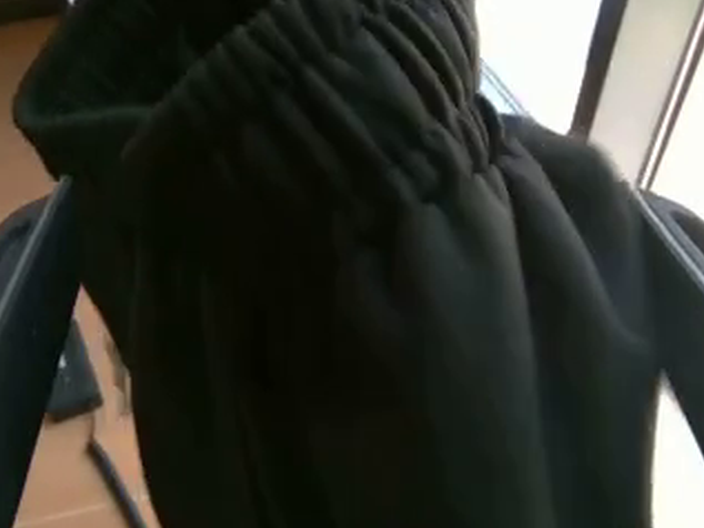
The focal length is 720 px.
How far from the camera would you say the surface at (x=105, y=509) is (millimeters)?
approximately 1228 millimeters
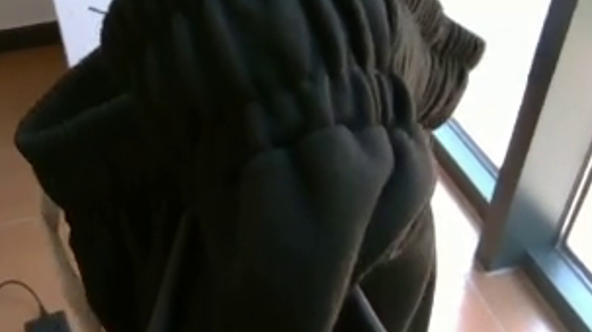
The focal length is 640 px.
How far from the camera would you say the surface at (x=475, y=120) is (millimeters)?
approximately 2005 millimeters
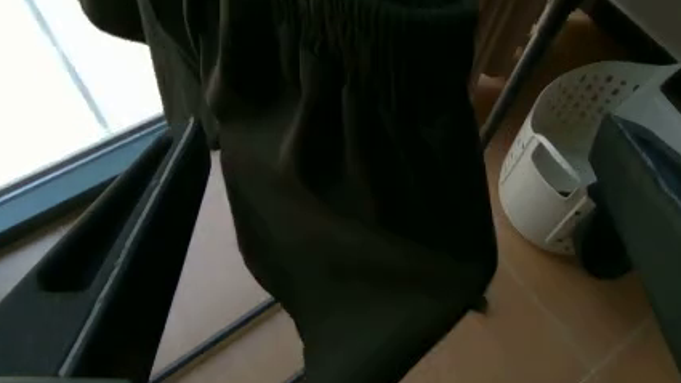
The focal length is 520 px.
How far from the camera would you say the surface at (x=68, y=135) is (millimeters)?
approximately 1242 millimeters
